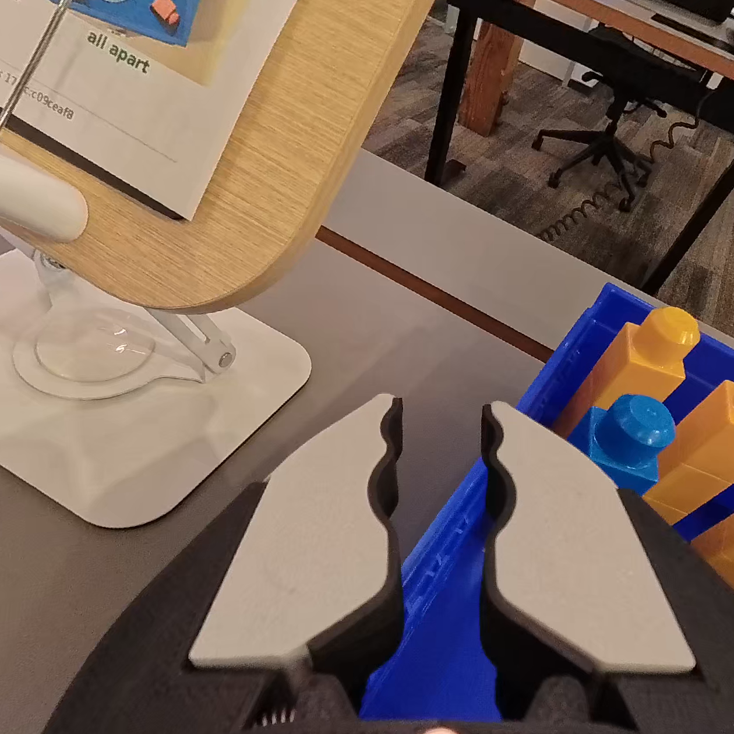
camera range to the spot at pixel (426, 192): 0.540 m
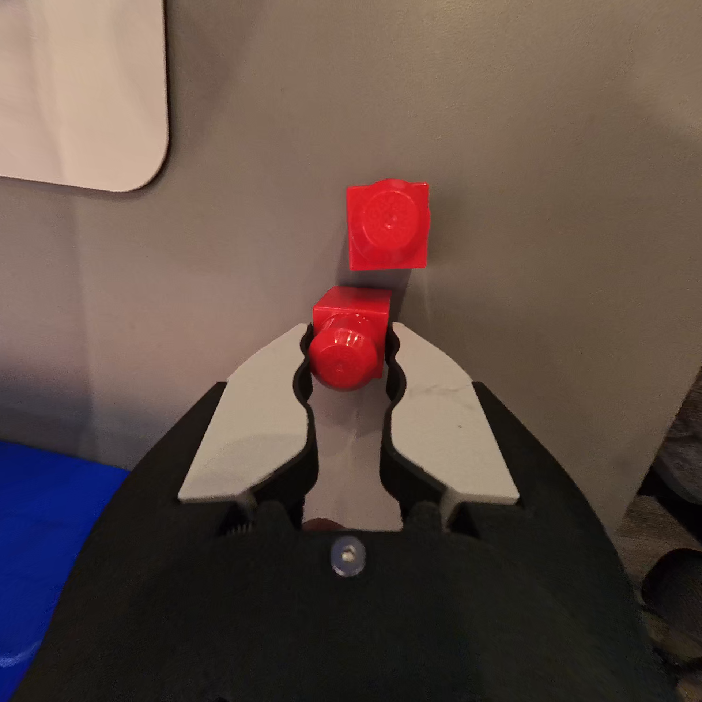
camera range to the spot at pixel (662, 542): 1.117 m
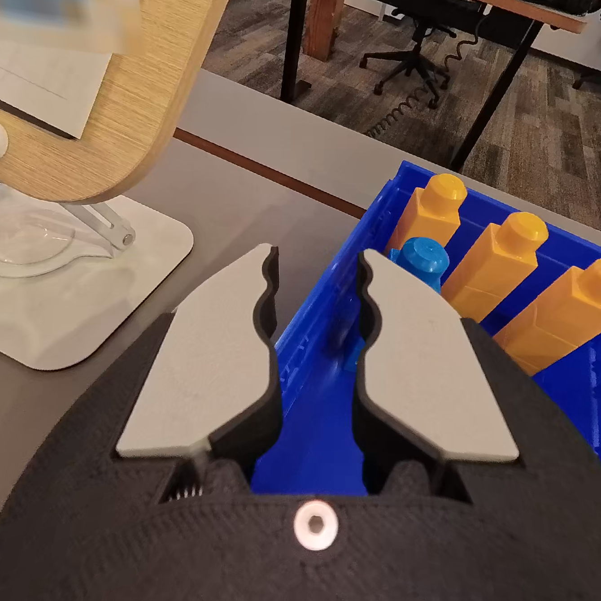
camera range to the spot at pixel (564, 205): 1.900 m
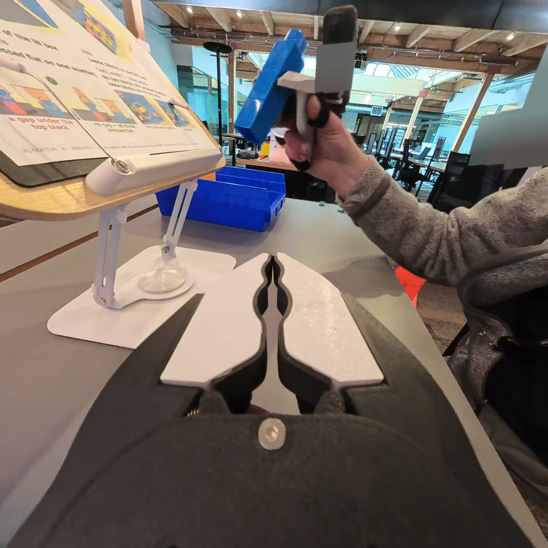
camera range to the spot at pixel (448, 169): 2.638 m
